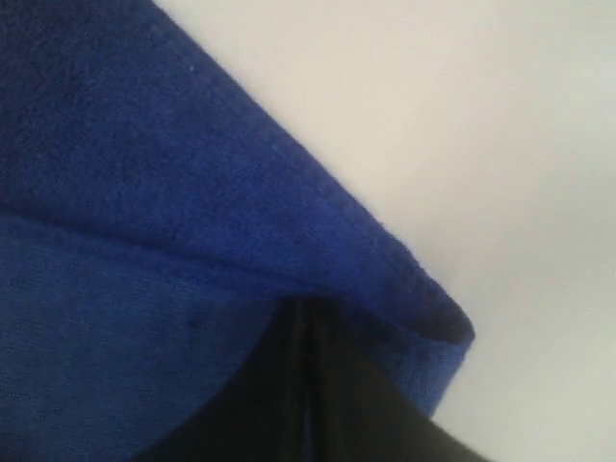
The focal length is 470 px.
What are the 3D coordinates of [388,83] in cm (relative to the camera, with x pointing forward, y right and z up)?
(11.0, 1.9, 2.9)

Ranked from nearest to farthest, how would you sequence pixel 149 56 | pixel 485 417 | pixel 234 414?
pixel 234 414 → pixel 149 56 → pixel 485 417

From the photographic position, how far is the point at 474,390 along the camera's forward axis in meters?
0.126

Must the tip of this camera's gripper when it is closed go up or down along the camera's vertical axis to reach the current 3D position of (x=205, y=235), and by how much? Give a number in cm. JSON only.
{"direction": "up", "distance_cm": 2.6}

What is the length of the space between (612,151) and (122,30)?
0.116 m

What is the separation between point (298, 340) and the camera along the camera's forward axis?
94mm

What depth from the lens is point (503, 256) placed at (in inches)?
4.71

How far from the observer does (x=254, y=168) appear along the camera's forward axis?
107 mm

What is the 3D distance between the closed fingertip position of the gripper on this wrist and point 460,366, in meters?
0.040

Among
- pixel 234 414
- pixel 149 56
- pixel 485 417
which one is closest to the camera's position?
pixel 234 414

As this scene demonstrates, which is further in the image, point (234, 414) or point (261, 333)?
point (261, 333)

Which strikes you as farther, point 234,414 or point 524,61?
point 524,61

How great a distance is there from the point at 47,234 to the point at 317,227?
59mm

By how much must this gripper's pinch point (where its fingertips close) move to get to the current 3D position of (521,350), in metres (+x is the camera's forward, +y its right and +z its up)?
(0.004, 0.056, -0.005)

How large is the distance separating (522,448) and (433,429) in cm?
8.3

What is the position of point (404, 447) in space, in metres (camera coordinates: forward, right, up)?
(0.062, 0.013, -0.030)

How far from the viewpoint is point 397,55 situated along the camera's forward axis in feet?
0.359

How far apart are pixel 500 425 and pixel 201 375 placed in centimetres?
8.0

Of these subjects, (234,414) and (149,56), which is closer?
(234,414)

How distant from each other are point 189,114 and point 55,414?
0.078 meters

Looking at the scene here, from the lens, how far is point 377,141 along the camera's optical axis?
112 millimetres

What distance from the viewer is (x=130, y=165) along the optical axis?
10.4 cm

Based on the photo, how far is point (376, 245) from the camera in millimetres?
113

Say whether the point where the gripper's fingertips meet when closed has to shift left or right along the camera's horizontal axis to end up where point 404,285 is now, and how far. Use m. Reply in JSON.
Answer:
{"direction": "right", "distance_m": 0.024}

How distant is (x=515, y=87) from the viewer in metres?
0.113

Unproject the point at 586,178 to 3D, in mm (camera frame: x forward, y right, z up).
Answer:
(118, 69, 8)

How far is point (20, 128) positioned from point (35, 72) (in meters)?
0.012
